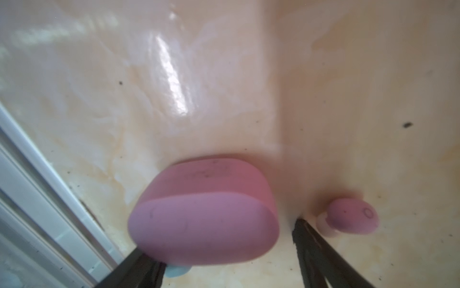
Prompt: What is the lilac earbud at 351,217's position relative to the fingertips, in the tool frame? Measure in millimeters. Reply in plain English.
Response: Move 57 mm right, 22 mm up and 9 mm back.

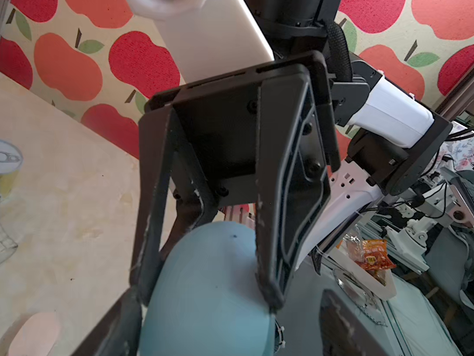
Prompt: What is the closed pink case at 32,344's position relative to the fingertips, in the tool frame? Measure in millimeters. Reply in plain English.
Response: Move 219 mm left, 253 mm down and 130 mm forward.

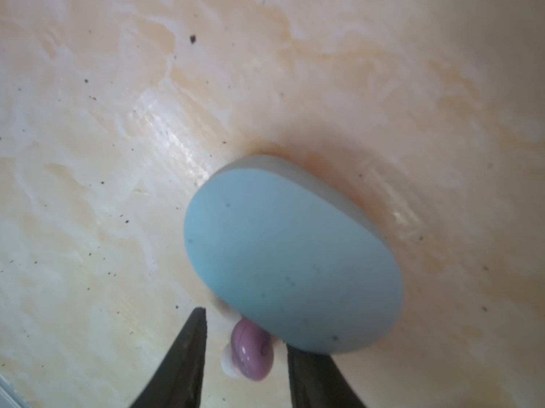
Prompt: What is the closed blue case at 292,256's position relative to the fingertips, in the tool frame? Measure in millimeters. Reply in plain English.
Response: Move 12 mm right, 45 mm up and 15 mm back.

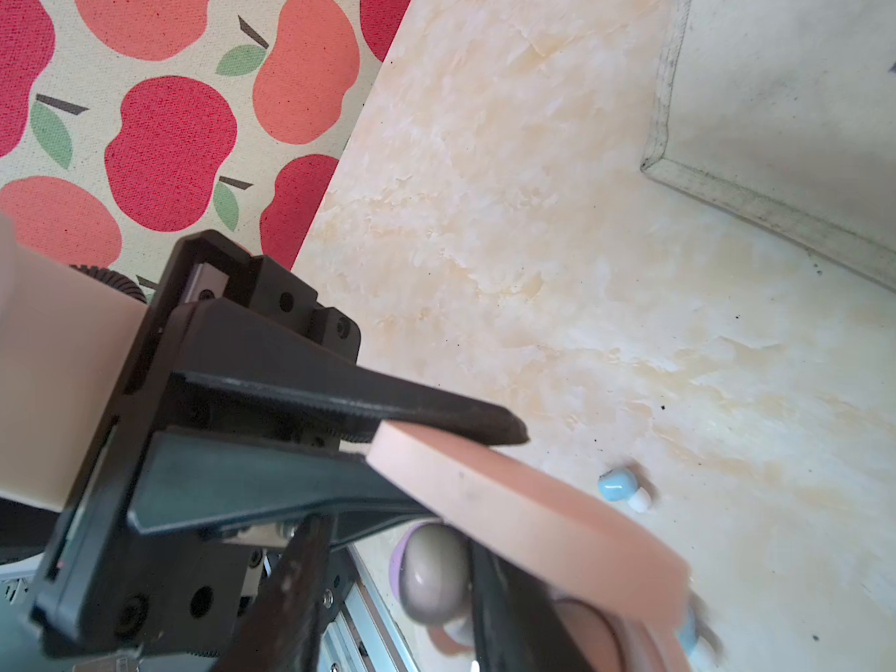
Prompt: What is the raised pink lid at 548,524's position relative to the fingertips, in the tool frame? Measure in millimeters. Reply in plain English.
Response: Move 22 mm right, 31 mm up and 20 mm back.

